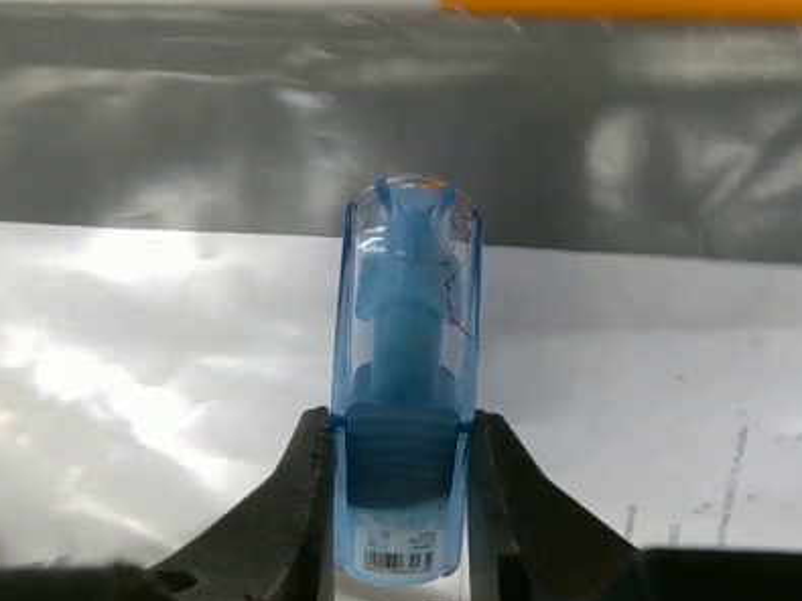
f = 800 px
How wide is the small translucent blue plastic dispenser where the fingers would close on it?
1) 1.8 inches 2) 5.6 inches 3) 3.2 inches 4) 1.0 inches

4

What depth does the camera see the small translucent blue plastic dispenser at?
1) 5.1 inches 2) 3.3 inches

1

